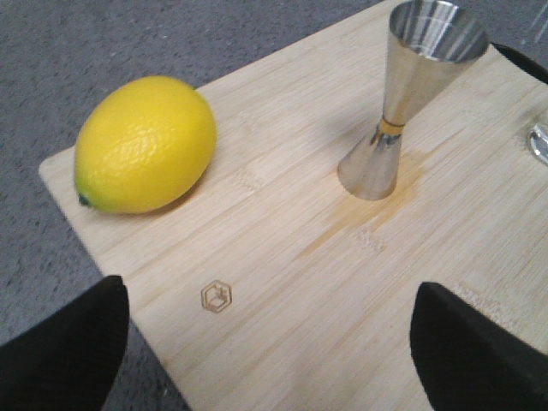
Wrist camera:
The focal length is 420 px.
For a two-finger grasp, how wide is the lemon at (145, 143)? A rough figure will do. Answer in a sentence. The physical width of the lemon at (145, 143) comes out to 72 mm.
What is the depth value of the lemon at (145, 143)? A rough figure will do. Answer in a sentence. The distance between the camera and the lemon at (145, 143) comes out to 211 mm.
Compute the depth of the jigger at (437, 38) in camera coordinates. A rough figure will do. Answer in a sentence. In camera coordinates, the jigger at (437, 38) has a depth of 214 mm.
